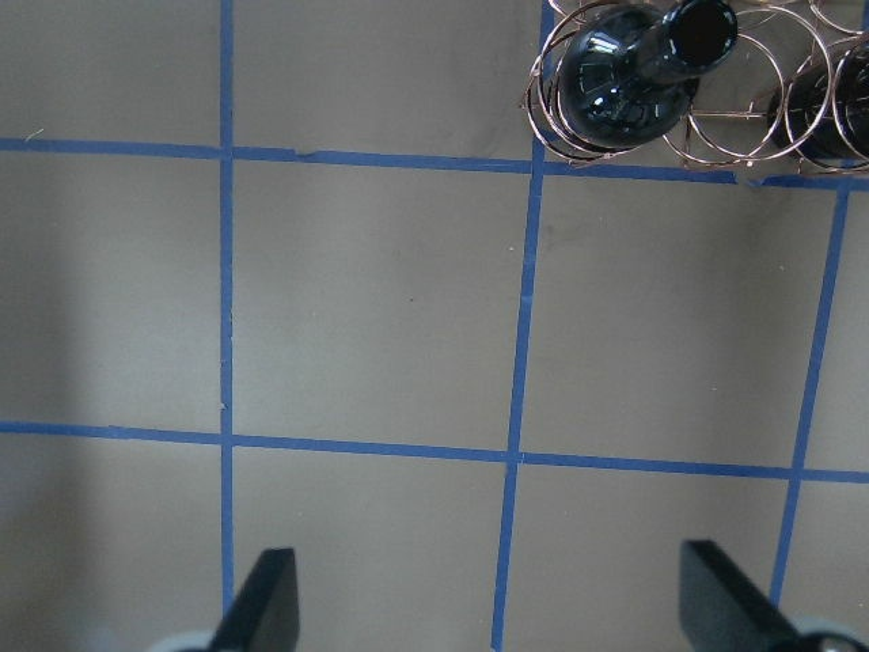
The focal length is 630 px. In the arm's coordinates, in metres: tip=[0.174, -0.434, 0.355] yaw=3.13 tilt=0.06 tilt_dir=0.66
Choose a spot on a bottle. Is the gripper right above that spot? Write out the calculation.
Bottle: at (632, 67)
Spot straight below the gripper: (472, 340)
Offset right in the picture ≈ 0.070 m
Offset up in the picture ≈ 0.157 m
Picture right, in the arm's axes = (cos(yaw), sin(yaw)) = (cos(3.13), sin(3.13)) = (-1.000, 0.012)
Picture up, in the arm's axes = (-sin(yaw), cos(yaw)) = (-0.012, -1.000)
Move = offset right × picture right + offset up × picture up = 0.070 × (-1.000, 0.012) + 0.157 × (-0.012, -1.000) = (-0.072, -0.156) m
New position = tip + move = (0.174, -0.434) + (-0.072, -0.156) = (0.102, -0.590) m
Length of the move = √((-0.072)² + (-0.156)²) = 0.172 m
Lined up (within 0.02 m)? 0.172 ≥ 0.02, so no
